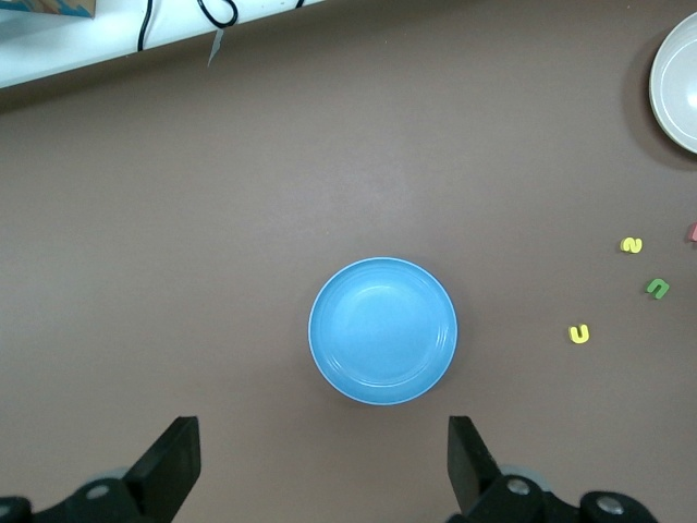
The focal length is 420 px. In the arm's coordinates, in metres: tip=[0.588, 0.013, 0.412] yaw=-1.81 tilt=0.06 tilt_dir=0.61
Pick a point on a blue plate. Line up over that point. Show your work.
Blue plate: at (383, 321)
Where the gripper would land: (357, 296)
Gap right in the picture ≈ 0.034 m
Gap up in the picture ≈ -0.035 m
Picture right, in the arm's axes = (cos(yaw), sin(yaw)) = (cos(-1.81), sin(-1.81)) = (-0.237, -0.972)
Picture up, in the arm's axes = (-sin(yaw), cos(yaw)) = (0.972, -0.237)
Move = gap right * picture right + gap up * picture up = 0.034 * (-0.237, -0.972) + (-0.035) * (0.972, -0.237) = (-0.042, -0.025) m
Goal = tip + move = (0.588, 0.013) + (-0.042, -0.025) = (0.546, -0.012) m
Length of the move = sqrt((-0.042)^2 + (-0.025)^2) = 0.049 m
Already lined up (within 0.02 m)? 0.049 >= 0.02, so no
